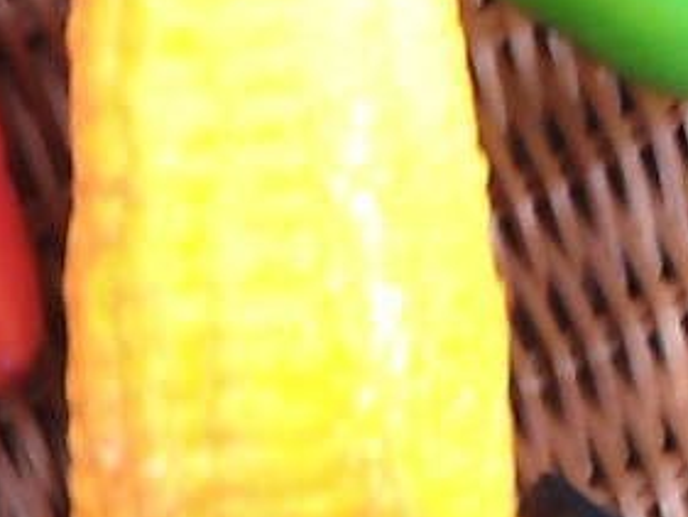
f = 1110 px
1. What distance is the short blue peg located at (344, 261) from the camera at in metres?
No short blue peg in this image.
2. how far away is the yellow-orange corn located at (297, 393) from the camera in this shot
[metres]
0.103 m.
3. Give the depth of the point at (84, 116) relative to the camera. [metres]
0.110 m.
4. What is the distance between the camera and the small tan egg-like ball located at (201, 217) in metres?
Not in view.
